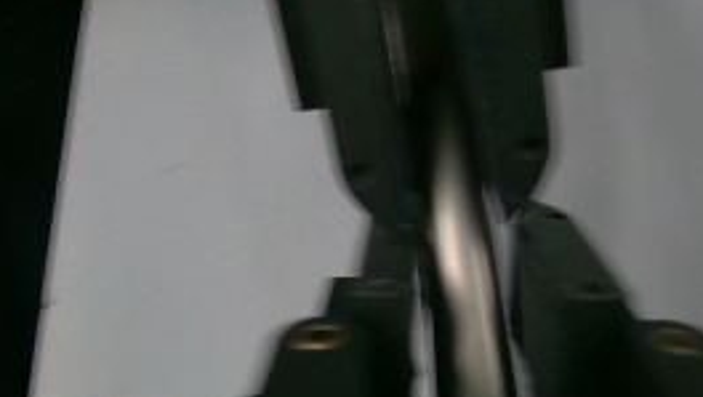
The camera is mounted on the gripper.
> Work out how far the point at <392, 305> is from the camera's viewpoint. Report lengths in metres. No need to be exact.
0.07
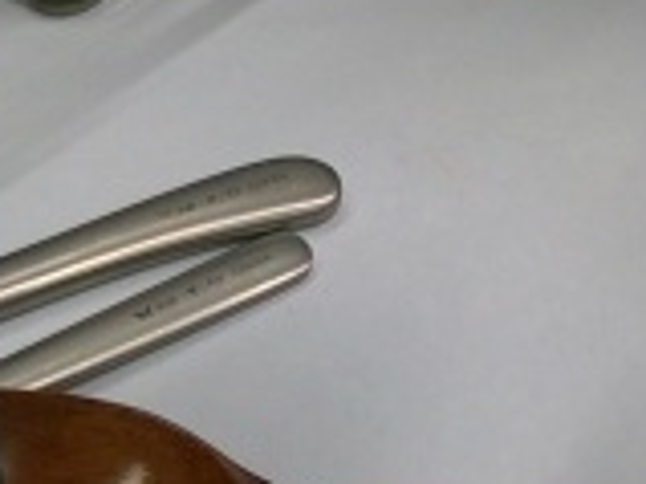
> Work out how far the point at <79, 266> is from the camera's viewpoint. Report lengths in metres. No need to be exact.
0.17
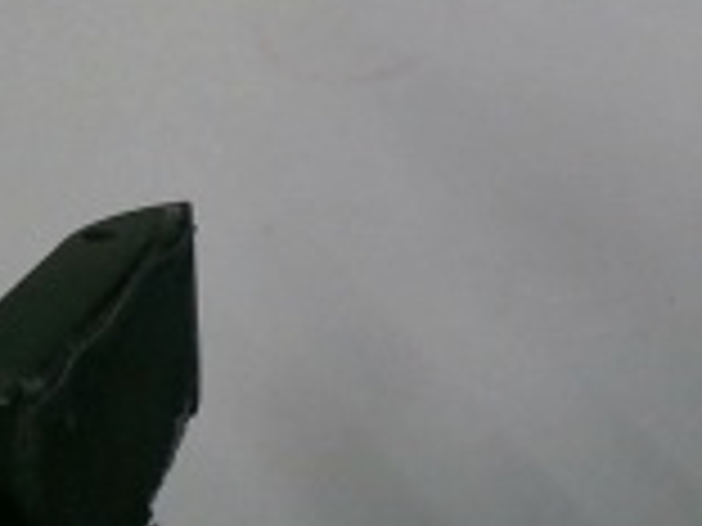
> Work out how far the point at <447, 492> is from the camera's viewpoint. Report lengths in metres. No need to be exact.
0.13
